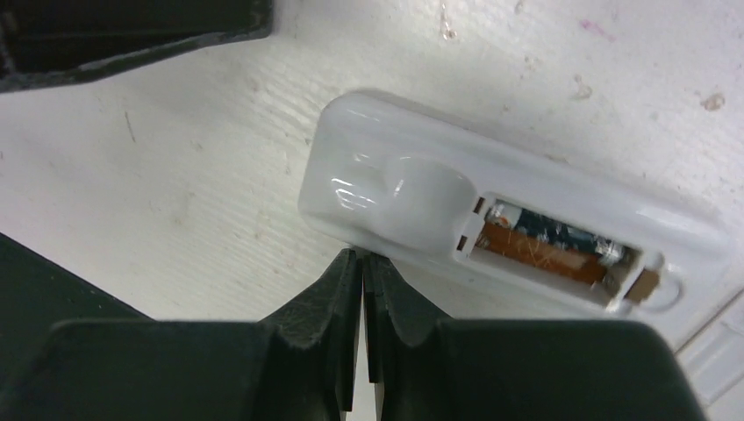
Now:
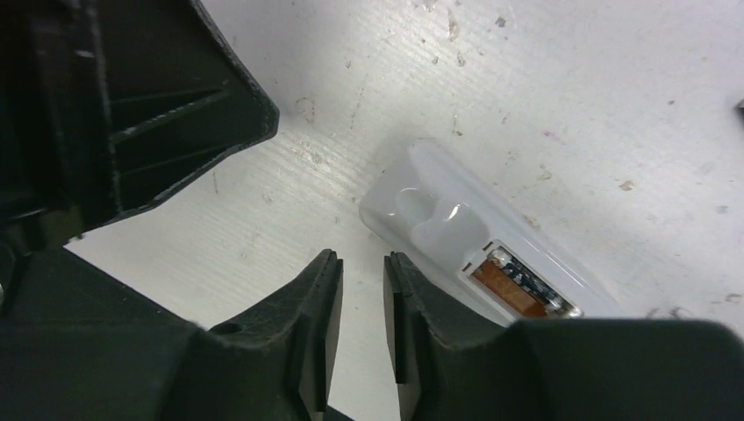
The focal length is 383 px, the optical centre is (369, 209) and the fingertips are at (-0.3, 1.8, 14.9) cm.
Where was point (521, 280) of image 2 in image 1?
[548, 236]
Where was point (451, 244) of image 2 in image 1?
[426, 217]
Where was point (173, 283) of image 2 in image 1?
[101, 258]
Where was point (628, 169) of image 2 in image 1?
[717, 76]
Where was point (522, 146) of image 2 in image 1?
[544, 49]
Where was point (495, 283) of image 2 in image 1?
[518, 250]
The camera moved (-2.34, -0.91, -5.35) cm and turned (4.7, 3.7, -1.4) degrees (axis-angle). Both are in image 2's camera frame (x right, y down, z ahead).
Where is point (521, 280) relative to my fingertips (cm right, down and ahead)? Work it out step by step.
Same point in image 1: (548, 236)
Lens distortion: small
Corrected for the turn = (548, 236) rotated by (-4.7, -3.7, 1.4) degrees = (519, 271)
Disparity in y = 271 - 280 = -9 px, too small to triangulate
Depth ≈ 17.2 cm
Right of the camera = (x - centre x) · depth / focal length = (521 - 369) · 17.2 / 383 = 6.8 cm
Down from the camera = (y - centre y) · depth / focal length = (280 - 209) · 17.2 / 383 = 3.2 cm
Offset = (right, down, depth) - fingertips = (6.8, 3.2, 17.2) - (-0.3, 1.8, 14.9) = (7.1, 1.4, 2.3) cm
Between the fingers? no
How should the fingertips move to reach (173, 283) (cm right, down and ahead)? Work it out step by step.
Same point in image 1: (101, 258)
Lens distortion: small
Corrected for the turn = (101, 258) rotated by (-4.7, -3.7, 1.4) degrees = (57, 286)
Disparity in x = 57 - 173 = -116 px
Pixels from centre = 57 - 369 = -312 px
Depth = (focal length · move right - pixels from centre · move ahead) / disparity = (383 · (-2.34) - (-312) · (-5.35)) / (-116) = (-896.22 - 1669.2) / (-116) = -2565.42 / (-116) = 22.1 cm
Right of the camera = (x - centre x) · depth / focal length = (173 - 369) · 22.1 / 383 = -11.3 cm
Down from the camera = (y - centre y) · depth / focal length = (283 - 209) · 22.1 / 383 = 4.3 cm
Offset = (right, down, depth) - fingertips = (-11.3, 4.3, 22.1) - (-0.3, 1.8, 14.9) = (-11.0, 2.5, 7.2) cm
Between the fingers? no
